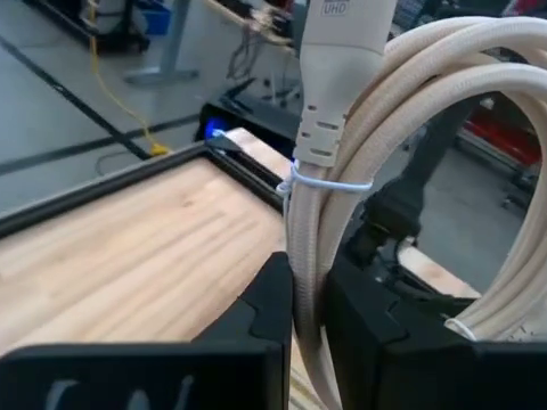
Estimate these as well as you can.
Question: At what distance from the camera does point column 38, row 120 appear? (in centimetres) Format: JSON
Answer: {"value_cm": 199.4}

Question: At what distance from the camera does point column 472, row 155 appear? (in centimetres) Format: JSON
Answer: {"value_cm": 431.9}

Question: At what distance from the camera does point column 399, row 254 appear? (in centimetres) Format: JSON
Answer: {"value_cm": 74.6}

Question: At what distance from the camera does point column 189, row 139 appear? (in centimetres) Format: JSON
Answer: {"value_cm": 242.3}

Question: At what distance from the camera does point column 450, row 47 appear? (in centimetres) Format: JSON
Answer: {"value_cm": 9.0}

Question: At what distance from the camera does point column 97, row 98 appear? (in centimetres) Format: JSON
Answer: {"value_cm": 236.0}

